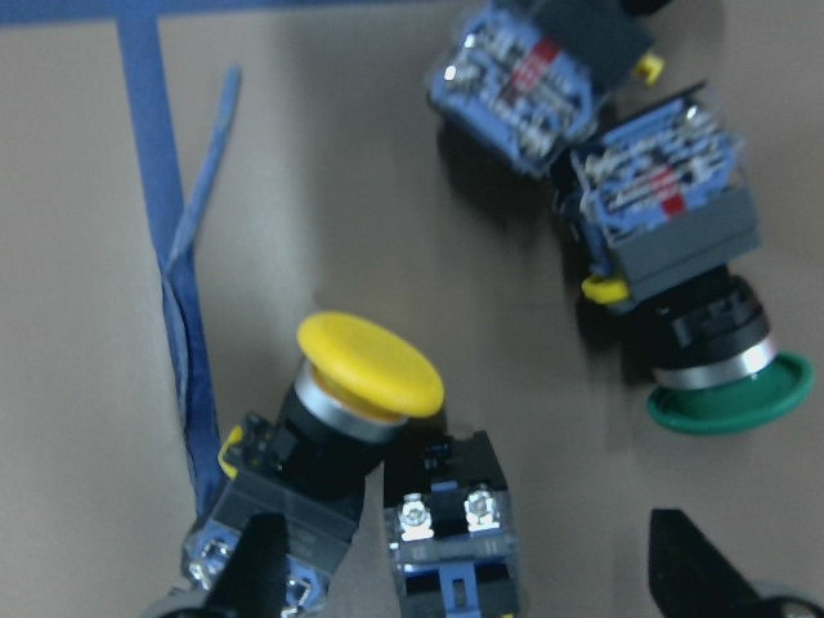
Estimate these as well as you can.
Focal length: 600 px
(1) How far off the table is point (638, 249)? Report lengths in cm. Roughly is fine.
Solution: It's 3 cm up.
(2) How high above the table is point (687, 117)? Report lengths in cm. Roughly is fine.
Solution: It's 3 cm up.
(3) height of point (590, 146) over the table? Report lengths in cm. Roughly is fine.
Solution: It's 3 cm up.
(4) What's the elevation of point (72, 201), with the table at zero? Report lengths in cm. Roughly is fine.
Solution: It's 0 cm up.
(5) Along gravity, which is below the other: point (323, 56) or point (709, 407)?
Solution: Point (323, 56) is lower.
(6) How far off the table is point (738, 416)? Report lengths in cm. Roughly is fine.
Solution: It's 4 cm up.
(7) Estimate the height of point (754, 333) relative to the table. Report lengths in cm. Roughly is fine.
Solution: Its height is 3 cm.
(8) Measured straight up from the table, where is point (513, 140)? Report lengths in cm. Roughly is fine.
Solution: It's 3 cm up.
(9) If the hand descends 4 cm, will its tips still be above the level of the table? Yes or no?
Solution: No.
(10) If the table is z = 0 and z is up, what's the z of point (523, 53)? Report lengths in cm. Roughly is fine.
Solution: It's 3 cm up.
